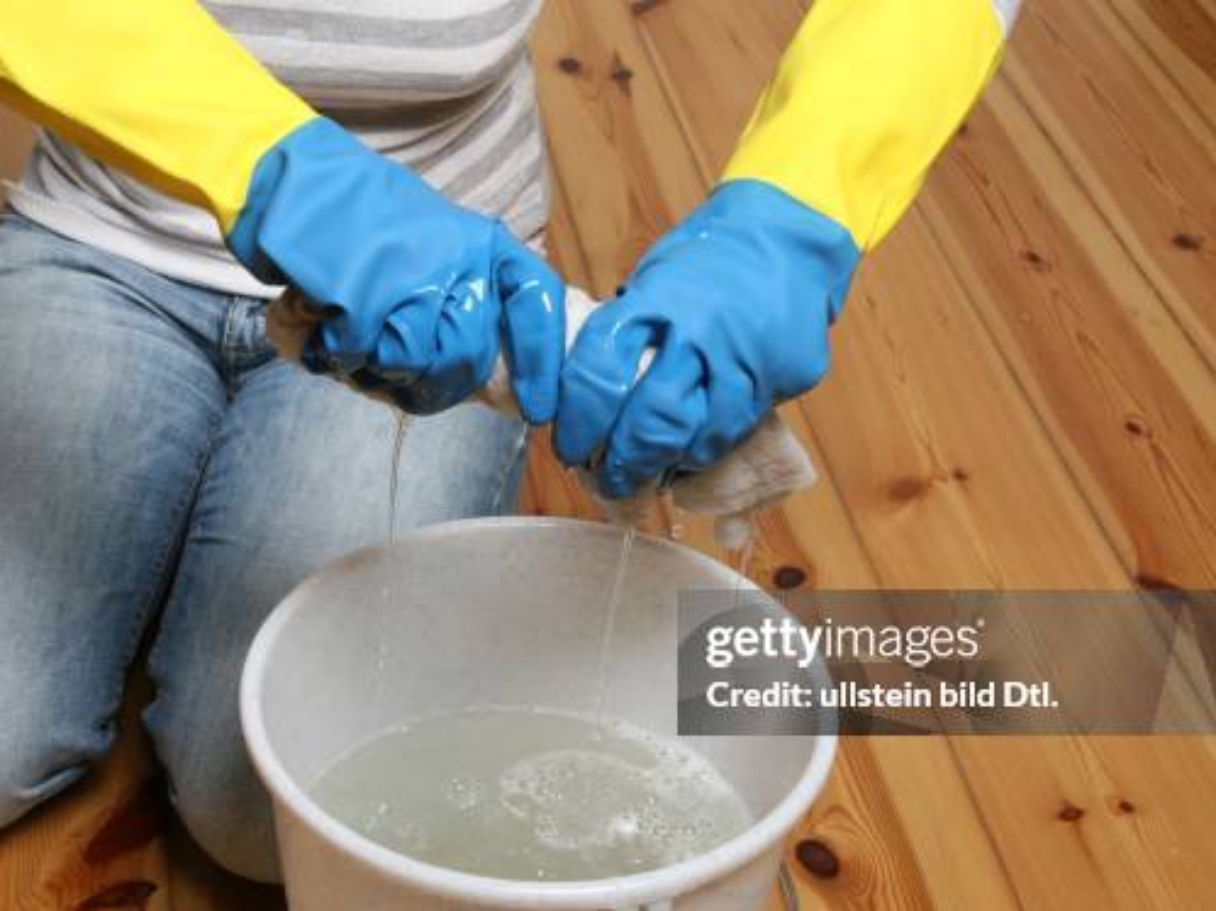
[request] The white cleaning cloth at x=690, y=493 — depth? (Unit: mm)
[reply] 1486 millimetres.
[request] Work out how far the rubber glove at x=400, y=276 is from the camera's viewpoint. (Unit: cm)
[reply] 140.8 centimetres.
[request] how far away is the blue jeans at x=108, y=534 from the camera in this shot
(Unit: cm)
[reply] 171.2 centimetres.
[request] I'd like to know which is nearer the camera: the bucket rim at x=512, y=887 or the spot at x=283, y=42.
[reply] The bucket rim at x=512, y=887.
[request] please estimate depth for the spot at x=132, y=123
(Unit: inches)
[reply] 57.9 inches.
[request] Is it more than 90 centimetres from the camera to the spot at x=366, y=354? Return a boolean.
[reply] True
